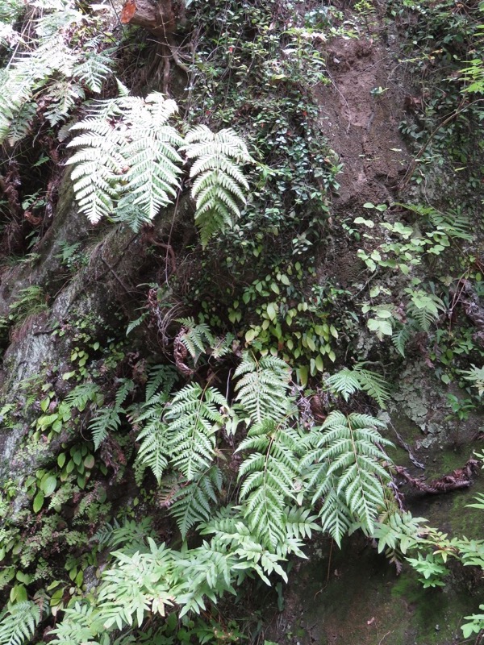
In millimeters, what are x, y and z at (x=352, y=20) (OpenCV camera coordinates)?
(1047, -2851, 4023)

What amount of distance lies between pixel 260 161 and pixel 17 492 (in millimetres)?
3618

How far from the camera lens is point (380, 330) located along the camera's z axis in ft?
10.5

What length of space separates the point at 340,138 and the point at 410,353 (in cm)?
199

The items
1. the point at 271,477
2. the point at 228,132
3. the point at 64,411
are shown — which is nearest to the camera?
the point at 271,477

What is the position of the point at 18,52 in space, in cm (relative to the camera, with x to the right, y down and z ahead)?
(-255, -309, 488)

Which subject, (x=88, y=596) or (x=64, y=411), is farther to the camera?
(x=64, y=411)

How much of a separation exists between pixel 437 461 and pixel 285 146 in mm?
2718

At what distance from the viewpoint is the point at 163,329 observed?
11.5ft

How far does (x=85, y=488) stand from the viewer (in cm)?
385

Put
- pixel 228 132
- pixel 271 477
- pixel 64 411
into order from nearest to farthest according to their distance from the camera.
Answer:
pixel 271 477 → pixel 228 132 → pixel 64 411

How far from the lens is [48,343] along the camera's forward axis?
14.2 feet

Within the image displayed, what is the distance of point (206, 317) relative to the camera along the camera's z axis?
11.8ft

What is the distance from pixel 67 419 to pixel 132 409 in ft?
2.52

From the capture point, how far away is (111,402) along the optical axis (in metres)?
3.83

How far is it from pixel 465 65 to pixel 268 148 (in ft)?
6.66

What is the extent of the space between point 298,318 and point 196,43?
269 cm

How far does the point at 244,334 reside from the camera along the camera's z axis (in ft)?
11.5

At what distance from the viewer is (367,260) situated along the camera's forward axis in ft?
11.4

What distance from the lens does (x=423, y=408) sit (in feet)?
11.2

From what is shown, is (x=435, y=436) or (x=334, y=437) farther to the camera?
(x=435, y=436)

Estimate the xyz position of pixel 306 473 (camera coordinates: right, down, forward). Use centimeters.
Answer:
(42, 98, 275)

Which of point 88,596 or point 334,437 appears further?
point 88,596
